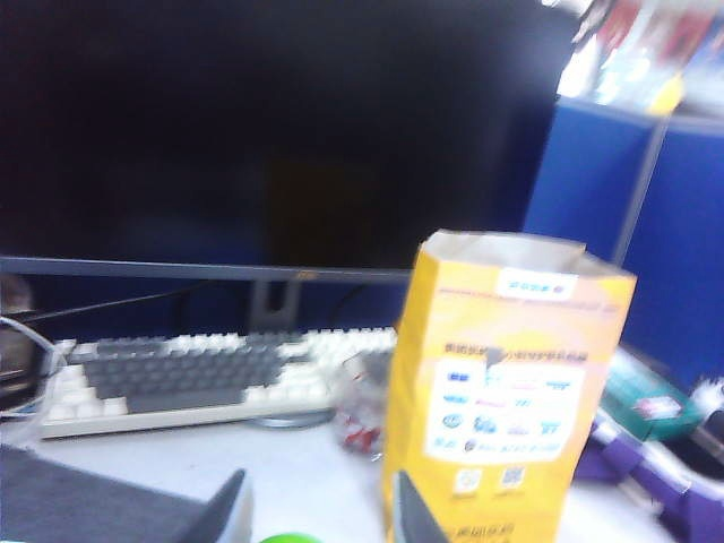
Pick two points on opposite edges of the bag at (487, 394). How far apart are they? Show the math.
Real span ≈ 16.9 cm
Edges: (390, 368), (591, 422)
Apparent span = √((591 - 390)² + (422 - 368)²) = 208 px
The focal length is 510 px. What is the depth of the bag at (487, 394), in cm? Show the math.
Distance from the camera = focal length · real span / apparent span = 510 · 16.9 / 208 = 41.4 cm
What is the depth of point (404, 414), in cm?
42.7
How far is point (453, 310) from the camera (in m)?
0.378
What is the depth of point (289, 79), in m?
0.516
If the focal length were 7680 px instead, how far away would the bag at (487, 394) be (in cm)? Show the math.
Distance from the camera = focal length · real span / apparent span = 7680 · 16.9 / 208 = 624.0 cm
